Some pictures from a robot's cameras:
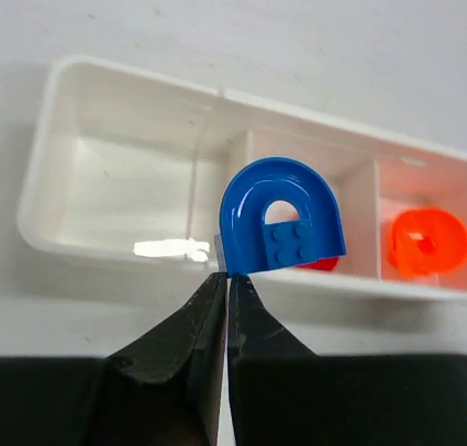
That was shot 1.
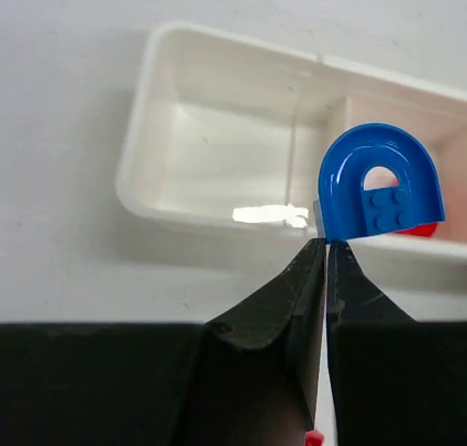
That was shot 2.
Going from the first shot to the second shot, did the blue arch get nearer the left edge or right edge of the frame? right edge
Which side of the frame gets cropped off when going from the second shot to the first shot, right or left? left
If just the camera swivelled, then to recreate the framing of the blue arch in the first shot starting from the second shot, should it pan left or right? right
